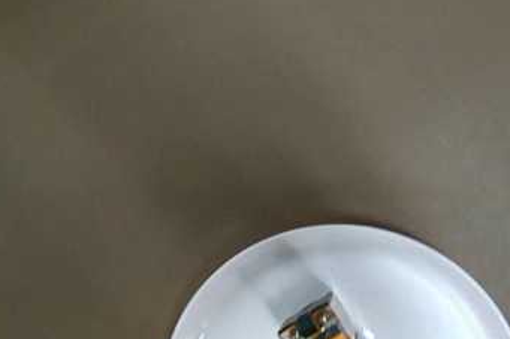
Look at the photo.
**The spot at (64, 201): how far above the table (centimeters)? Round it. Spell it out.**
zero centimetres

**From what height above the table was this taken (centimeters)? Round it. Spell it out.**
thirty centimetres

